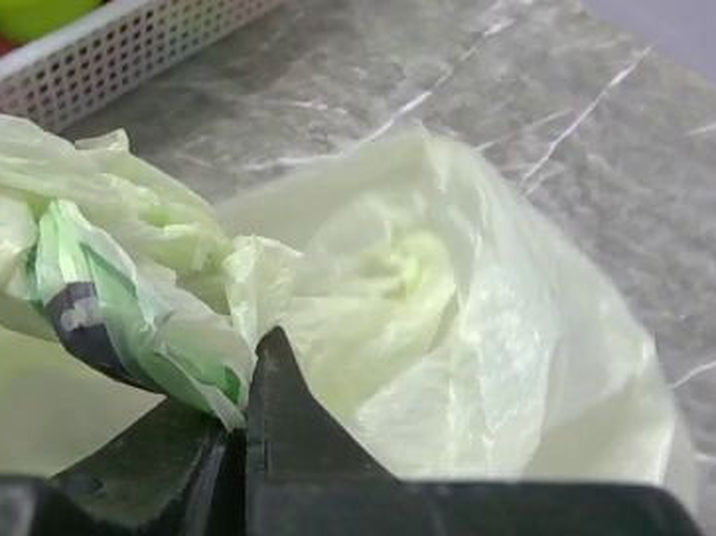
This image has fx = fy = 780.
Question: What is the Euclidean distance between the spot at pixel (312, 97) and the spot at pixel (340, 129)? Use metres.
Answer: 0.038 m

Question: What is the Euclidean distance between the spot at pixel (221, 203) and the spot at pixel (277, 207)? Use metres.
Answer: 0.037 m

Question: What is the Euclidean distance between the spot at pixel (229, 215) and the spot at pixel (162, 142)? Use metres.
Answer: 0.094 m

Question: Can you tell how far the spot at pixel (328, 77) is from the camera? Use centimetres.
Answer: 57.5 cm

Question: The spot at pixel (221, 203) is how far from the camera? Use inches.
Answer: 19.2 in

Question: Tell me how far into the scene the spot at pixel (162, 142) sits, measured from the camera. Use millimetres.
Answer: 530 mm

